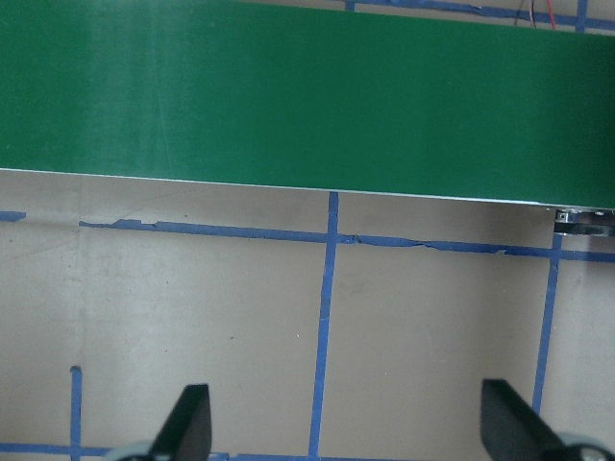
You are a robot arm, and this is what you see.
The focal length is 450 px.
<question>Range to the surface at (6, 333)? Reply in plain English.</question>
<answer>It's roughly 44.6 centimeters from the lens.</answer>
<question>Guess how far the surface at (173, 349) is from the lens. Reply in plain English.</question>
<answer>45.7 centimeters or so.</answer>
<question>Find the depth of the surface at (9, 35). Reply in plain English.</question>
<answer>That's 35.9 centimeters.</answer>
<question>How much farther into the scene does the surface at (318, 400) lie than the surface at (549, 185)? Reply in plain English.</question>
<answer>About 8.4 centimeters.</answer>
<question>Estimate the distance from the camera to the surface at (326, 72). Reply in plain English.</question>
<answer>About 37.4 centimeters.</answer>
<question>What's the camera depth reading for the surface at (182, 187)? Reply in plain English.</question>
<answer>44.1 centimeters, roughly.</answer>
